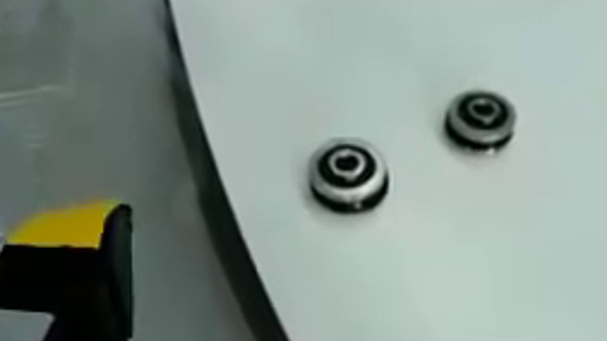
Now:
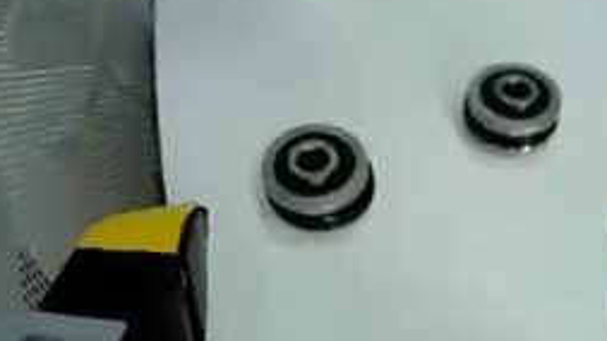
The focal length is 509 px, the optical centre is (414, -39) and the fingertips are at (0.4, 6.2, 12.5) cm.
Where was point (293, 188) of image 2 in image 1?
[332, 182]
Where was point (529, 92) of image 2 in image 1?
[493, 111]
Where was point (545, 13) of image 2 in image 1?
[501, 45]
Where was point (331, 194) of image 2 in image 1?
[360, 188]
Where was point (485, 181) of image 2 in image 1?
[470, 179]
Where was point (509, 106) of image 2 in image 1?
[479, 121]
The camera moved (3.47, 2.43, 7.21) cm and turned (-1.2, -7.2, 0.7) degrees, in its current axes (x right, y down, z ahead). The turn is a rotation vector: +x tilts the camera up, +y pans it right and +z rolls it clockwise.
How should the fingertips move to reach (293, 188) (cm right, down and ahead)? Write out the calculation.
Same point in image 1: (332, 182)
Lens distortion: large, but it has little effect on this depth
With the camera's turn undone = (332, 182) rotated by (1.2, 7.2, -0.7) degrees = (400, 168)
Disparity in x = 400 - 293 = 107 px
Pixels from centre = 400 - 414 = -14 px
Depth = (focal length * move right - pixels from centre * move ahead) / disparity = (509 * 3.47 - (-14) * 7.21) / 107 = (1766.23 - (-100.94)) / 107 = 1867.17 / 107 = 17.5 cm
Right of the camera ~ -4.5 cm
Down from the camera ~ 8.6 cm
From the fingertips = (right, down, depth) - fingertips = (-4.5, 8.6, 17.5) - (0.4, 6.2, 12.5) = (-4.9, 2.4, 5.0) cm
Between the fingers? no
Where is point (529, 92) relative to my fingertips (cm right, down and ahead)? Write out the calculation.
Same point in image 1: (493, 111)
Lens distortion: small
With the camera's turn undone = (493, 111) rotated by (1.2, 7.2, -0.7) degrees = (561, 102)
Disparity in x = 561 - 529 = 32 px
Pixels from centre = 561 - 414 = 147 px
Depth = (focal length * move right - pixels from centre * move ahead) / disparity = (509 * 3.47 - 147 * 7.21) / 32 = (1766.23 - 1059.87) / 32 = 706.36 / 32 = 22.1 cm
Right of the camera ~ 5.2 cm
Down from the camera ~ 5.9 cm
From the fingertips = (right, down, depth) - fingertips = (5.2, 5.9, 22.1) - (0.4, 6.2, 12.5) = (4.8, -0.3, 9.6) cm
Between the fingers? no
